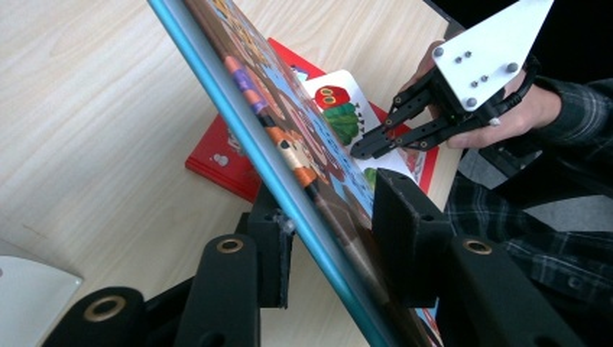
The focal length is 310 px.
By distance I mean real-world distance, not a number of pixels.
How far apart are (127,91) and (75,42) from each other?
64mm

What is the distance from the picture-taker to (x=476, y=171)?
1332 millimetres

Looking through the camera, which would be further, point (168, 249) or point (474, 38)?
point (168, 249)

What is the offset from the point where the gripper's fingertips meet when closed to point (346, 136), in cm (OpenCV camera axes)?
(3.3, -4.5, 21.8)

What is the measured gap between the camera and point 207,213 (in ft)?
0.927

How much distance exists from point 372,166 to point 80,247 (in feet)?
0.881

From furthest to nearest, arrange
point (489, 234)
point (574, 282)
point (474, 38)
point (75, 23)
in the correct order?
point (489, 234), point (574, 282), point (75, 23), point (474, 38)

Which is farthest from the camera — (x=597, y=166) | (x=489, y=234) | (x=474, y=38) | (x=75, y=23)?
(x=489, y=234)

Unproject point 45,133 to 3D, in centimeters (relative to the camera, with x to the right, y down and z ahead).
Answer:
(-21.3, -3.2, 25.5)

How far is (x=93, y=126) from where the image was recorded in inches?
10.61

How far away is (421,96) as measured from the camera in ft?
0.948

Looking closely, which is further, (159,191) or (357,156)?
(357,156)

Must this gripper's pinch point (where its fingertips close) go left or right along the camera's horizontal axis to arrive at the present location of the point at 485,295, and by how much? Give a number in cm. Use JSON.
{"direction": "right", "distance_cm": 2.2}

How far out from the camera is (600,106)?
0.317 m

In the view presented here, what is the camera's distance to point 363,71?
1.324ft

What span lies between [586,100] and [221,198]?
0.374 m

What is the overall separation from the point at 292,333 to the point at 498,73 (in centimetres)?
26.7

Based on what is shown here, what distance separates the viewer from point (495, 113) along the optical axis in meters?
0.235

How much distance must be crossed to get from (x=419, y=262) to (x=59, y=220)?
0.275 meters

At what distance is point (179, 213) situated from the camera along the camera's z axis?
27.5cm

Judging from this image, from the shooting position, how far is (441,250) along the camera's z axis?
2.97 inches

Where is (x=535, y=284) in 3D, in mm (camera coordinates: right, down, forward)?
(273, 132, 367)

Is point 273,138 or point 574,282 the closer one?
point 273,138

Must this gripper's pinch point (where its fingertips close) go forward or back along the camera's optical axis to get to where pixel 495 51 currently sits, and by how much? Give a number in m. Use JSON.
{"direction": "forward", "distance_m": 0.109}

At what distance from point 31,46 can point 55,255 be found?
0.182 m

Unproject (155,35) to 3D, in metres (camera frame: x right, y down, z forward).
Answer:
(-0.151, -0.139, 0.314)

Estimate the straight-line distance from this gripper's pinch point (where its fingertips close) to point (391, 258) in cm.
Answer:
3.2
